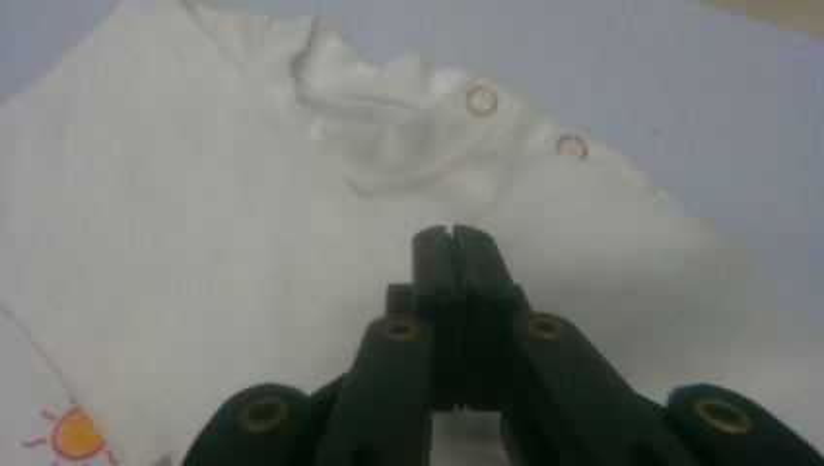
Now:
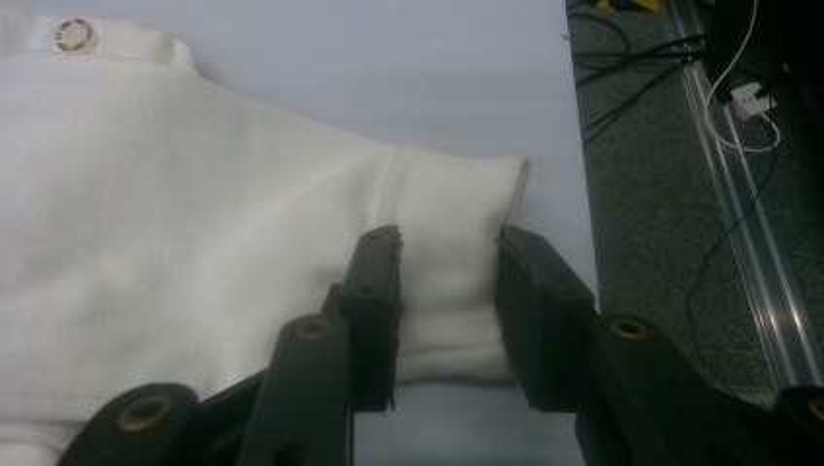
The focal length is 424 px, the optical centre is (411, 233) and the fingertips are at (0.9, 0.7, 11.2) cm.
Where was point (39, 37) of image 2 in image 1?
[543, 140]
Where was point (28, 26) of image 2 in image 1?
[533, 127]
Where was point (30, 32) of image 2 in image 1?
[533, 133]
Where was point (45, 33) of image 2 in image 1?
[546, 138]
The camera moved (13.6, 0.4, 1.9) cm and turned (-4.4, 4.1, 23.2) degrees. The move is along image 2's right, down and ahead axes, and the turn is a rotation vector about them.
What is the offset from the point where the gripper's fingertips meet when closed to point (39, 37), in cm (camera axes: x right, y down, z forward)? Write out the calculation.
In image 1: (543, 140)
Lens distortion: small
With the camera's turn undone = (543, 140) rotated by (4.4, -4.1, -23.2) degrees = (460, 69)
Disparity in x = 460 - 39 = 421 px
Pixels from centre = 460 - 411 = 49 px
Depth = (focal length * move right - pixels from centre * move ahead) / disparity = (424 * 13.6 - 49 * 1.9) / 421 = (5766.4 - 93.1) / 421 = 5673.3 / 421 = 13.5 cm
Right of the camera = (x - centre x) * depth / focal length = (39 - 411) * 13.5 / 424 = -11.8 cm
Down from the camera = (y - centre y) * depth / focal length = (37 - 233) * 13.5 / 424 = -6.2 cm
Offset = (right, down, depth) - fingertips = (-11.8, -6.2, 13.5) - (0.9, 0.7, 11.2) = (-12.7, -6.9, 2.3) cm
Would the fingertips close on that exact spot? no
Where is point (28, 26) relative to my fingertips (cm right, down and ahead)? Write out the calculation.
In image 1: (533, 127)
Lens distortion: small
With the camera's turn undone = (533, 127) rotated by (4.4, -4.1, -23.2) degrees = (446, 60)
Disparity in x = 446 - 28 = 418 px
Pixels from centre = 446 - 411 = 35 px
Depth = (focal length * move right - pixels from centre * move ahead) / disparity = (424 * 13.6 - 35 * 1.9) / 418 = (5766.4 - 66.5) / 418 = 5699.9 / 418 = 13.6 cm
Right of the camera = (x - centre x) * depth / focal length = (28 - 411) * 13.6 / 424 = -12.3 cm
Down from the camera = (y - centre y) * depth / focal length = (26 - 233) * 13.6 / 424 = -6.6 cm
Offset = (right, down, depth) - fingertips = (-12.3, -6.6, 13.6) - (0.9, 0.7, 11.2) = (-13.2, -7.3, 2.4) cm
Would the fingertips close on that exact spot? no
